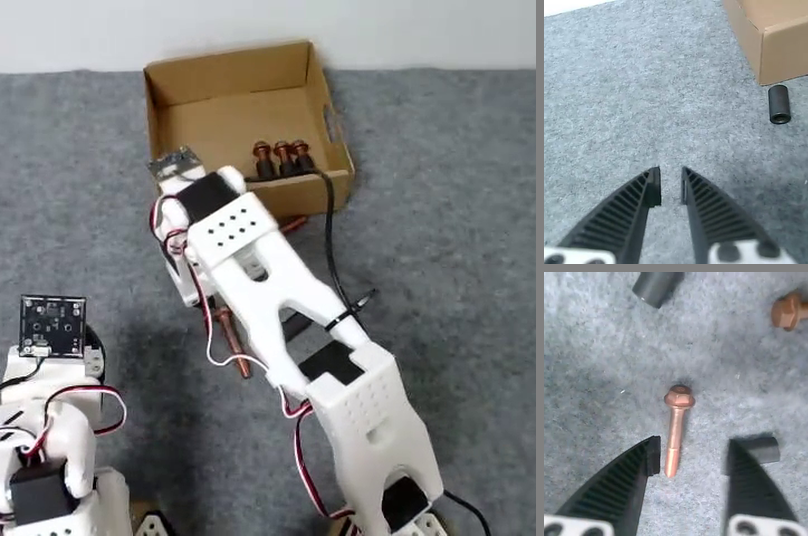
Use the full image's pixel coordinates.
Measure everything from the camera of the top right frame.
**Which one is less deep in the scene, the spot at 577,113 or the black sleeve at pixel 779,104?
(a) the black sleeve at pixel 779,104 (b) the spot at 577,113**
(a) the black sleeve at pixel 779,104

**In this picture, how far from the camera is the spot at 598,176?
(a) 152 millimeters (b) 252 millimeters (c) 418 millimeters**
(b) 252 millimeters

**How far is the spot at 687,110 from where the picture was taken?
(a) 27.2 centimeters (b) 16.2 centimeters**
(a) 27.2 centimeters

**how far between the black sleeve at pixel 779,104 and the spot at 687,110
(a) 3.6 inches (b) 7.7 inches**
(a) 3.6 inches

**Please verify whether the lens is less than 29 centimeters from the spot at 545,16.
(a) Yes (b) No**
(b) No

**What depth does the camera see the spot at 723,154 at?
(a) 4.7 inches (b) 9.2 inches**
(b) 9.2 inches

